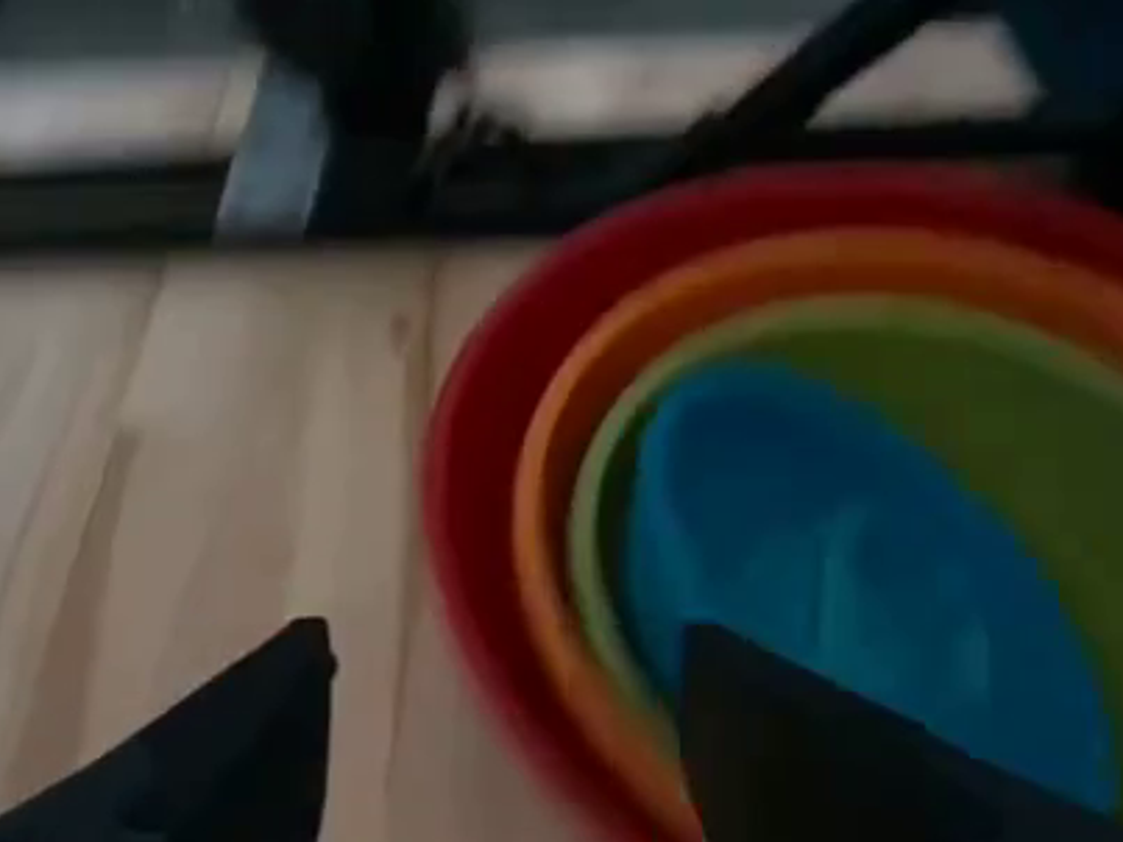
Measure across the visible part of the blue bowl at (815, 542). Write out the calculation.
Physical size ~ 13.4 cm
Edges: (631, 507), (1065, 620)
Size in the image = sqrt((1065 - 631)**2 + (620 - 507)**2) = 448 px
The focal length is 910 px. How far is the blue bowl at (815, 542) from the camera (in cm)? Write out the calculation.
Depth = focal length * physical size / size in the image = 910 * 13.4 / 448 = 27.2 cm
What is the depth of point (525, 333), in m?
0.28
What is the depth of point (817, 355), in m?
0.29
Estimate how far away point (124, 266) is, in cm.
47.2
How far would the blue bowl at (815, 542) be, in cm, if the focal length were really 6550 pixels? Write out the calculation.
Depth = focal length * physical size / size in the image = 6550 * 13.4 / 448 = 195.9 cm
